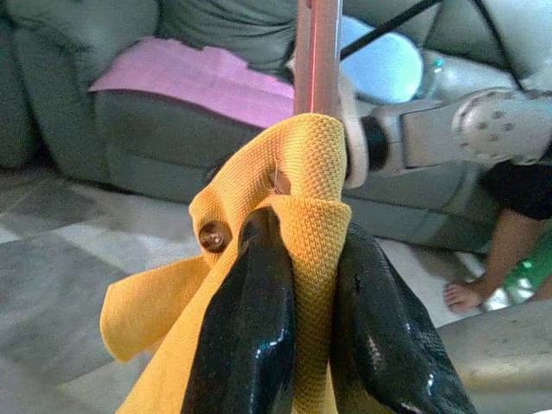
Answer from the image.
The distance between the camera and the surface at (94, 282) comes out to 36.9 inches.
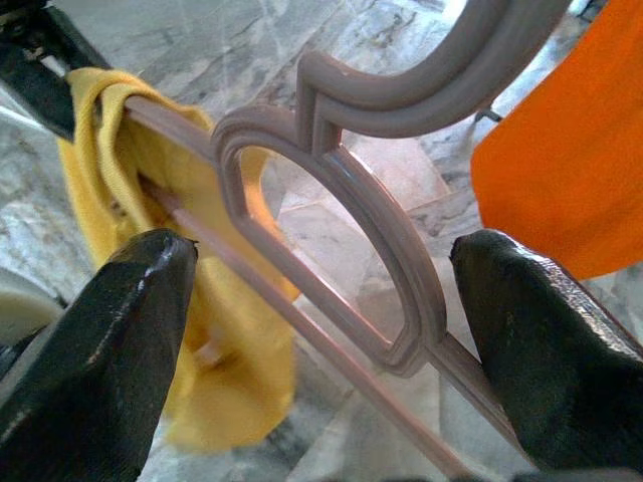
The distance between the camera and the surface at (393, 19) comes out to 51.9 inches.
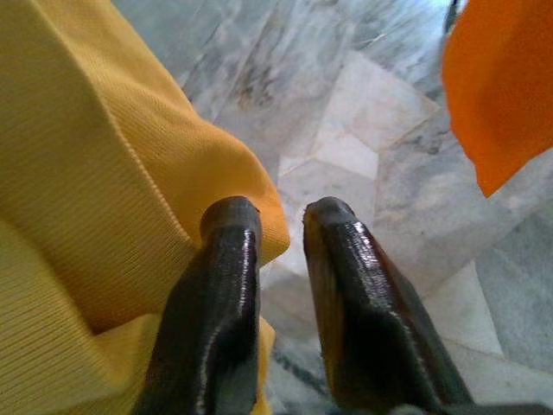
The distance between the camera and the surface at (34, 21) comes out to 3.1 inches.
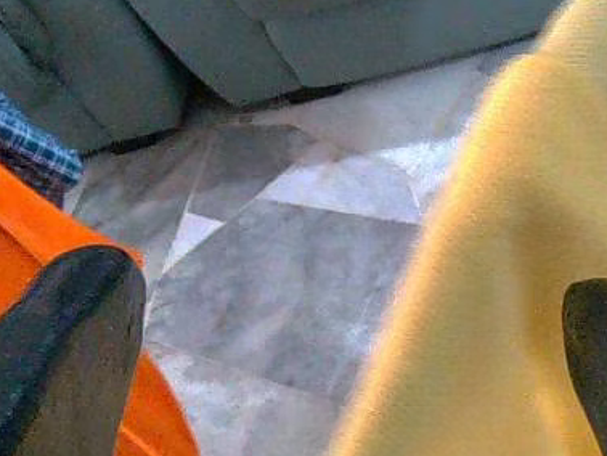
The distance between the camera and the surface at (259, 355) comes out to 39.1 inches.
